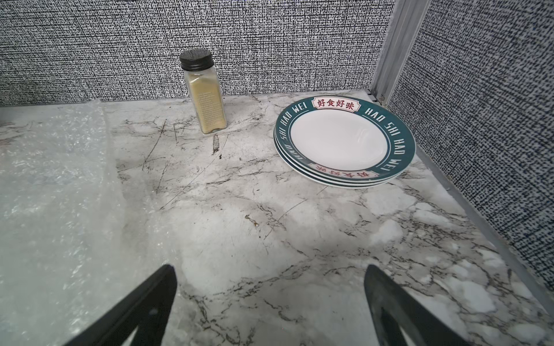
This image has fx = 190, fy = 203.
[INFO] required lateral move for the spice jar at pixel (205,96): left
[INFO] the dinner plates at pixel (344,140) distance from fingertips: 24.7 centimeters
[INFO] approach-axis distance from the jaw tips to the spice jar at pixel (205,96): 22.8 centimeters
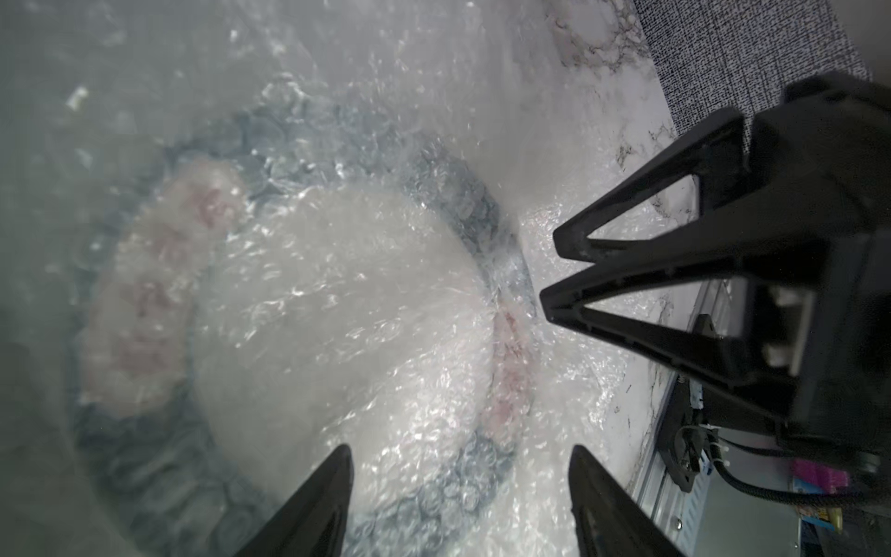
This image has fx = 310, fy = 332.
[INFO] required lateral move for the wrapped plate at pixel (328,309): left
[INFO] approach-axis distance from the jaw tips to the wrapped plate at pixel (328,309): 5.0 centimeters
